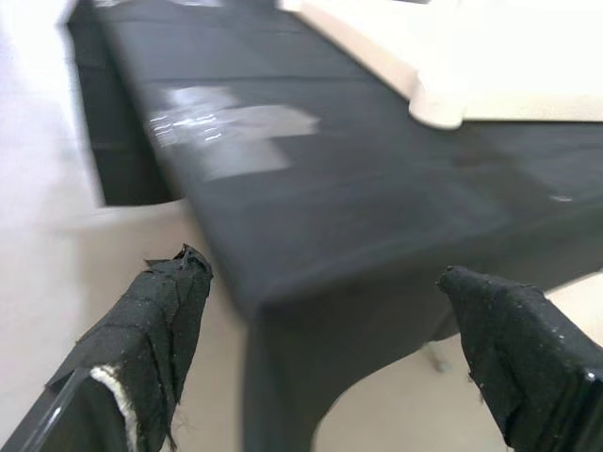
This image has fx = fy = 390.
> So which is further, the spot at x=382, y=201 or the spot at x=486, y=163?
The spot at x=486, y=163
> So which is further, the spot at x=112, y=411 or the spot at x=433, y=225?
The spot at x=433, y=225
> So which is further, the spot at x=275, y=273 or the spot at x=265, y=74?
The spot at x=265, y=74
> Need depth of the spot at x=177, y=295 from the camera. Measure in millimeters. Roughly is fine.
81 millimetres
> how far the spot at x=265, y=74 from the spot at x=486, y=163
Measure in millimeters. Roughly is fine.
219 millimetres
